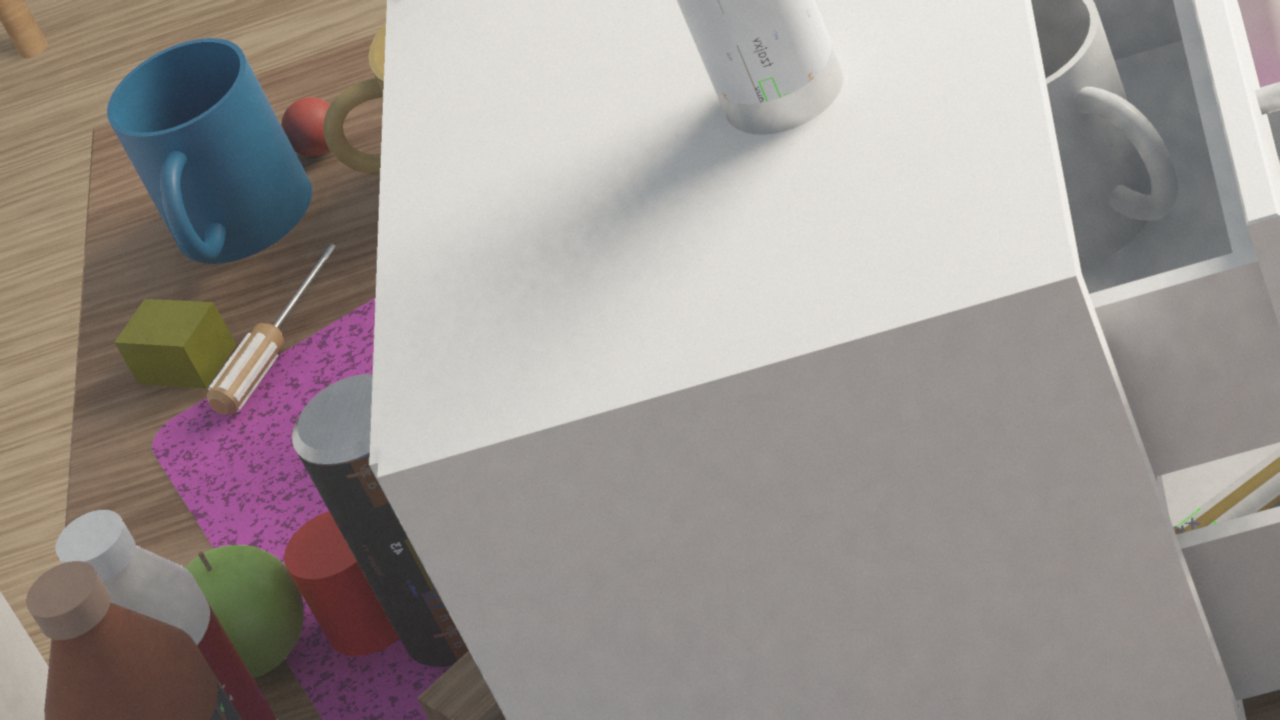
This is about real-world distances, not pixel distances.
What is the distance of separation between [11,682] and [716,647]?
3.156 ft

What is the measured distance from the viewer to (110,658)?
151.1cm

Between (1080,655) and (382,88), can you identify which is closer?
(1080,655)

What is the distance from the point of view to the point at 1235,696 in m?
1.484

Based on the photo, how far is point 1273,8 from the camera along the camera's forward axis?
5.695ft

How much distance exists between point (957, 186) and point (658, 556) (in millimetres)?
170

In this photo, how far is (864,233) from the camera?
4.501ft

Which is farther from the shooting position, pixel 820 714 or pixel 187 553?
pixel 187 553

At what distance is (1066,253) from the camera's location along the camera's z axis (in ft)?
4.347

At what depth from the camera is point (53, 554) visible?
300.7 centimetres

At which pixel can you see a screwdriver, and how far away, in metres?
(254, 357), 1.872 metres

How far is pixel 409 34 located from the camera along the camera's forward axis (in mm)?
1568

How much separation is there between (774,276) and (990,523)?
11.8 centimetres

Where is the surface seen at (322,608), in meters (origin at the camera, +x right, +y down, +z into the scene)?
(-0.138, 0.108, 1.690)

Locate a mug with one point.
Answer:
(210, 150)

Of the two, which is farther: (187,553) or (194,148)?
(194,148)

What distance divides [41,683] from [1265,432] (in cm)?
112.4

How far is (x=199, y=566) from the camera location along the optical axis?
1.700 meters

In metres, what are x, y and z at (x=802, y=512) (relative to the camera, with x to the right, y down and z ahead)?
(0.058, 0.054, 1.380)
